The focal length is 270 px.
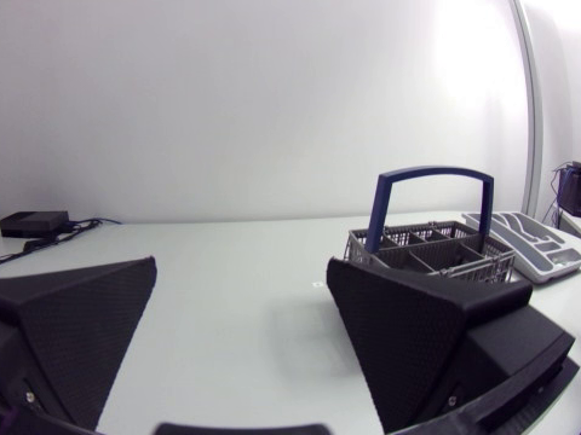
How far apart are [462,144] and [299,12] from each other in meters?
0.77

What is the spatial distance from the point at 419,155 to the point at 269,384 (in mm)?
872

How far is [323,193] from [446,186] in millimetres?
518

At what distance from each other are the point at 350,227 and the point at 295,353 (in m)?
0.50

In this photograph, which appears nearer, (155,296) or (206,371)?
(206,371)

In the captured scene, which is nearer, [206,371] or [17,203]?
[206,371]

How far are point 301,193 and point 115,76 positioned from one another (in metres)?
0.67

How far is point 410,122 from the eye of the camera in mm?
833

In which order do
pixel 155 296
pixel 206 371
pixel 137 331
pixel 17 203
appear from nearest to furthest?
pixel 206 371 < pixel 137 331 < pixel 155 296 < pixel 17 203

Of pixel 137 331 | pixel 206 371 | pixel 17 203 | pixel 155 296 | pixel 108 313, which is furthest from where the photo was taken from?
pixel 17 203

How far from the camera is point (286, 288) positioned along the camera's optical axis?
451mm

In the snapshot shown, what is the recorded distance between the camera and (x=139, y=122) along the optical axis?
0.66m

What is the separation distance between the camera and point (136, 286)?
8.0 centimetres

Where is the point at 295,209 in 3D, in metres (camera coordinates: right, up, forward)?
(0.017, 0.024, 0.832)

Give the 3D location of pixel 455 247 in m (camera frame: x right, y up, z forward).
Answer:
(0.238, -0.045, 0.340)

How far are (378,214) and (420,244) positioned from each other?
8.3cm

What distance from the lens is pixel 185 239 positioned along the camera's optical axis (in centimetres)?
63.5

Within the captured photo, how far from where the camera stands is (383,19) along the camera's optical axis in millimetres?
708

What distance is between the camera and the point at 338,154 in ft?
2.66

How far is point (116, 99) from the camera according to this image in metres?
0.62

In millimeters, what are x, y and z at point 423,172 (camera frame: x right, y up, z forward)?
(165, 52, 307)

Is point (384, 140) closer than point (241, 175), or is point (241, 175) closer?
point (241, 175)

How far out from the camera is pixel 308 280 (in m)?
0.48
